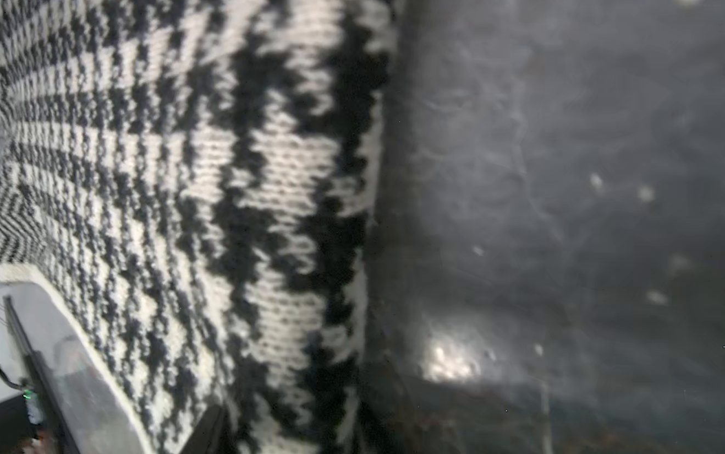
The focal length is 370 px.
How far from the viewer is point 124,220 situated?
130 millimetres

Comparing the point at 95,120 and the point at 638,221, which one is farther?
the point at 95,120

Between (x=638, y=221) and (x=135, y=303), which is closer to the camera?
(x=638, y=221)

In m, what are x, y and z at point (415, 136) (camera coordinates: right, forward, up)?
(0.010, 0.080, 0.018)

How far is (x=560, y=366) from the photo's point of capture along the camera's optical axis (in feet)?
0.236

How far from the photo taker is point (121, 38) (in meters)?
0.112

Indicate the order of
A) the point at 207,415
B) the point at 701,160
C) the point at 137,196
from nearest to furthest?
the point at 701,160, the point at 207,415, the point at 137,196

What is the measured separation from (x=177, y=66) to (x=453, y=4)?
0.069 m

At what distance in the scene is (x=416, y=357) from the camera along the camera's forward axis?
88 millimetres

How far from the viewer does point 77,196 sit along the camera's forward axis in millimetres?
163

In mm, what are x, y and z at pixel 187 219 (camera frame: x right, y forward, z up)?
(-48, 93, 2)

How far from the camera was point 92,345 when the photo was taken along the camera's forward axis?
0.586ft

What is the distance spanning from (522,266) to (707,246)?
0.073 ft

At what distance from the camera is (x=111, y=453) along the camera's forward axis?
0.249m

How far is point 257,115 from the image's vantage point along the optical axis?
0.071 meters

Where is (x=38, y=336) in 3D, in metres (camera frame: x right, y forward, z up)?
(-0.418, 0.410, -0.134)

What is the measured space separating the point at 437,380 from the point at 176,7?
107mm

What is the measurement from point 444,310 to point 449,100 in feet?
0.129

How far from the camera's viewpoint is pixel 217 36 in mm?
77

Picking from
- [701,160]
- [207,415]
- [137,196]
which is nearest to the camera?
[701,160]

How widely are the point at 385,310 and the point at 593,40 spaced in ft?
0.197

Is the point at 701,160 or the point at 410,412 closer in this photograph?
the point at 701,160

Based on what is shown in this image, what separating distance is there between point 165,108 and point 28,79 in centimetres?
17.9
